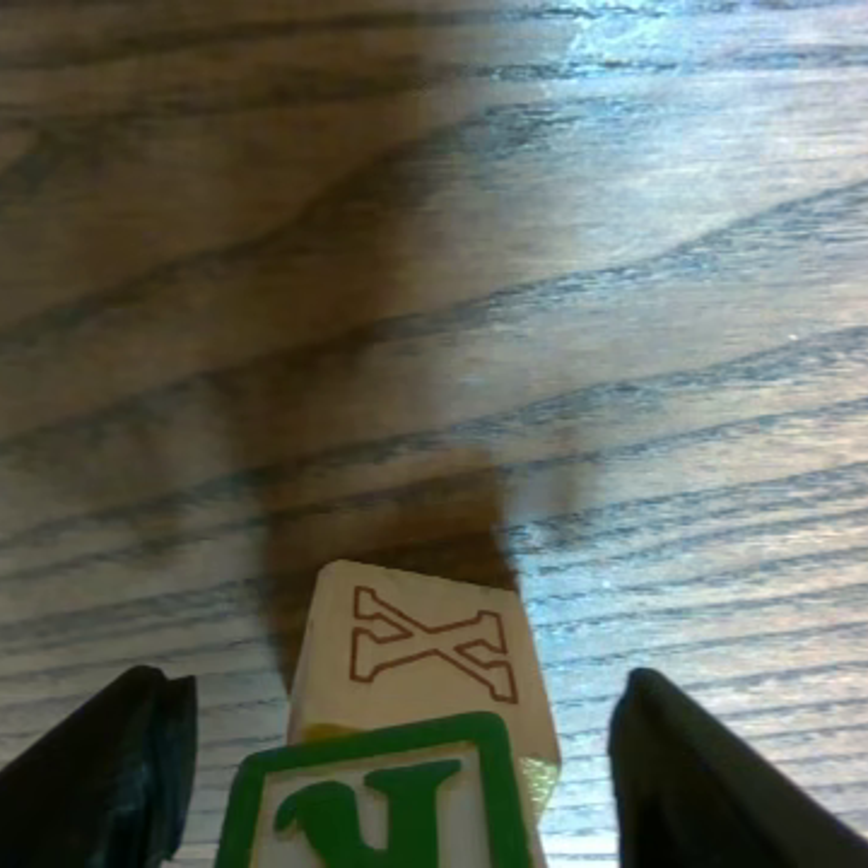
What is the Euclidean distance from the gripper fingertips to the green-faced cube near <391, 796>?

The fingertips are 20 millimeters from the green-faced cube near <391, 796>.

